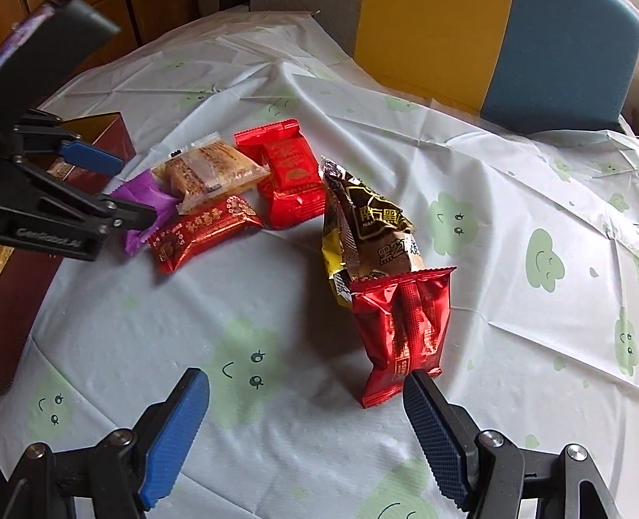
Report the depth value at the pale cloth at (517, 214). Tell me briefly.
Depth: 25.4 centimetres.
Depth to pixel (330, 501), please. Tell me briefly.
I'd estimate 13.5 centimetres.
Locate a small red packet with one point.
(404, 329)
